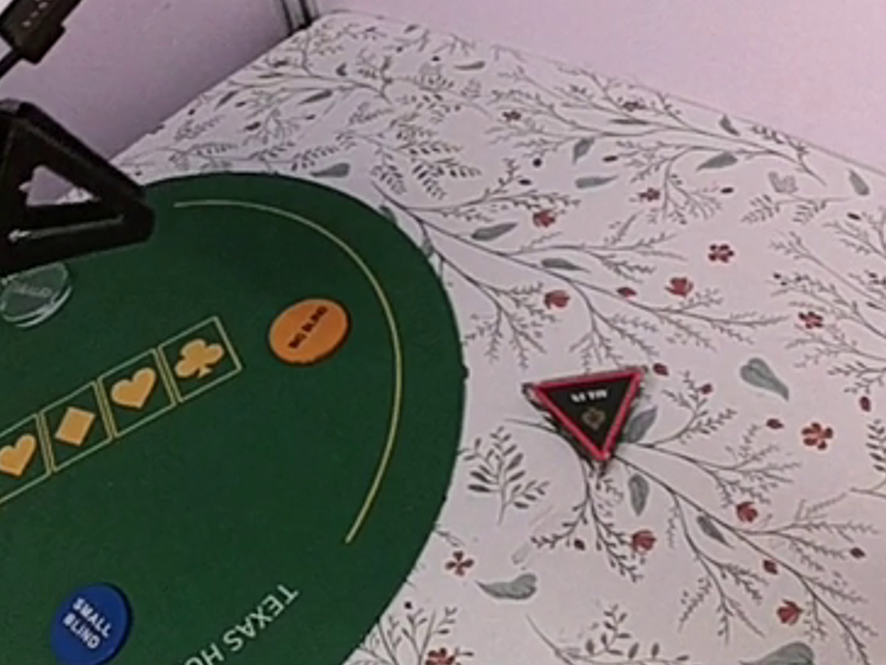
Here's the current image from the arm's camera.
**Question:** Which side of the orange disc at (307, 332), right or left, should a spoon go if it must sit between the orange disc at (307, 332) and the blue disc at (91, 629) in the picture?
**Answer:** left

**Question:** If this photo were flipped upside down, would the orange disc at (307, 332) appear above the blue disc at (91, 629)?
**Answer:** no

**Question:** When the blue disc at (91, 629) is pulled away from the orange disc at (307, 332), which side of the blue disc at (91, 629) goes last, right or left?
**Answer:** right

